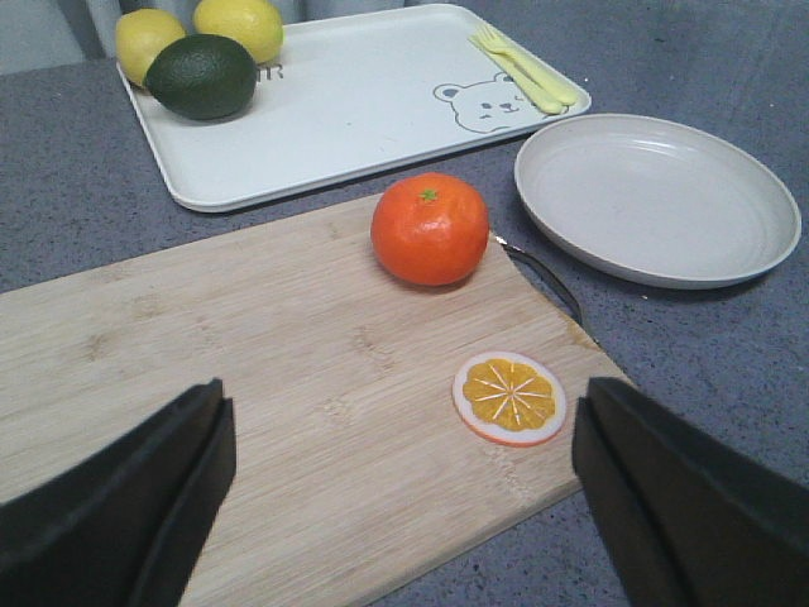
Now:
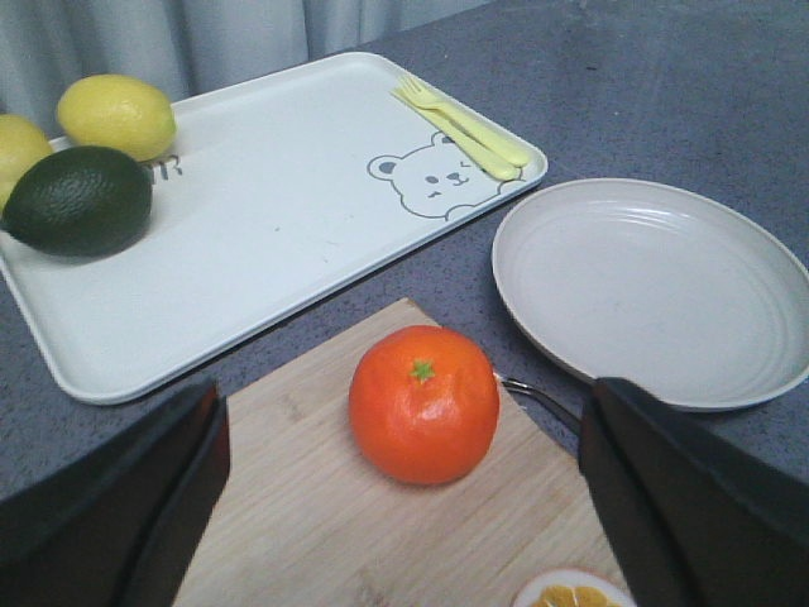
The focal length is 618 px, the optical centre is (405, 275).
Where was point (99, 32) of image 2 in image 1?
out of view
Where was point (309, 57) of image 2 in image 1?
[404, 4]
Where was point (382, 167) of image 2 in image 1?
[446, 92]
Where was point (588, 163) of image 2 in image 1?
[630, 111]
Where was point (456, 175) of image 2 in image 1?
[509, 105]
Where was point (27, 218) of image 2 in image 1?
[162, 77]
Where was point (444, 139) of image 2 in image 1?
[505, 78]
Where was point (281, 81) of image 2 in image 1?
[377, 20]
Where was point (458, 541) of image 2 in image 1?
[436, 326]
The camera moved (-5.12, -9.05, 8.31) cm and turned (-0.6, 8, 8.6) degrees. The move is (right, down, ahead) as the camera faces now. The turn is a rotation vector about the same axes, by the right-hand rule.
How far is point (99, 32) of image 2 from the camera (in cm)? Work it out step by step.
Match in image 1: out of view, so can't triangulate
Depth ≈ 52.4 cm
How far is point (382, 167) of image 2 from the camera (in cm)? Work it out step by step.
Match in image 1: (446, 92)
Lens distortion: small
With the camera's turn undone = (446, 92) rotated by (0.6, -8, -8.6) degrees = (331, 87)
Disparity in y = 87 - 167 = -80 px
Pixels from centre = 87 - 275 = -188 px
Depth = (focal length * move down - pixels from centre * move ahead) / disparity = (618 * (-9.05) - (-188) * 8.31) / (-80) = (-5592.9 - (-1562.28)) / (-80) = -4030.62 / (-80) = 50.4 cm
